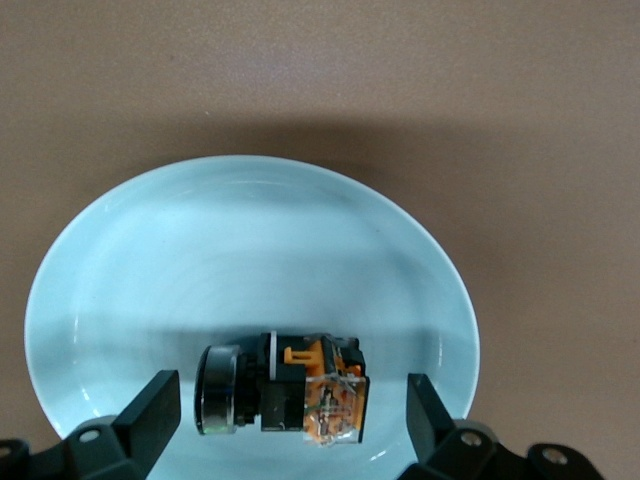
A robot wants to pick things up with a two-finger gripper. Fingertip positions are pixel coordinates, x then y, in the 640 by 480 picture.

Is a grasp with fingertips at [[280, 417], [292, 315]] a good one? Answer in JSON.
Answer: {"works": true}

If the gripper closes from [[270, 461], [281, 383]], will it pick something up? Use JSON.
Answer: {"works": false, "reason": "finger_hits_object"}

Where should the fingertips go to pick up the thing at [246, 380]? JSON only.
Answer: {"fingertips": [[244, 435], [297, 296]]}

